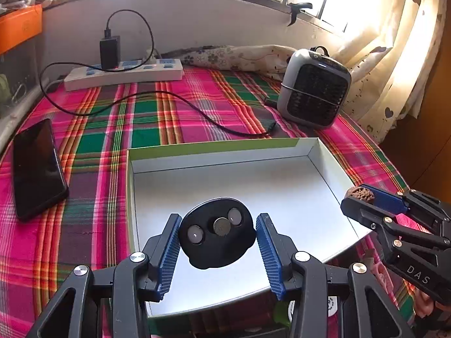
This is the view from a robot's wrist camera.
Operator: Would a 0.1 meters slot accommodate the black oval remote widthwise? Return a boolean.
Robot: True
